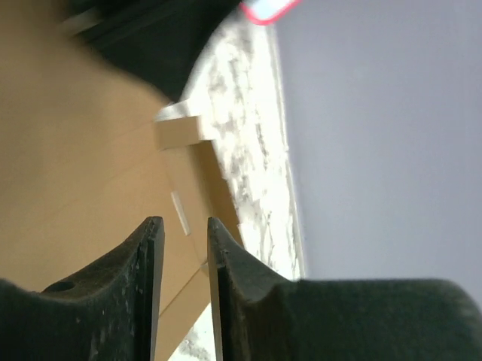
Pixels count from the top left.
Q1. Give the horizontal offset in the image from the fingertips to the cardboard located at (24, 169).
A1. Left 10.3 cm.

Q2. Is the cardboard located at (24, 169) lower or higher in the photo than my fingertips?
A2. Higher.

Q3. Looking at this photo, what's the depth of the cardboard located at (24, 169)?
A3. 20.5 cm.

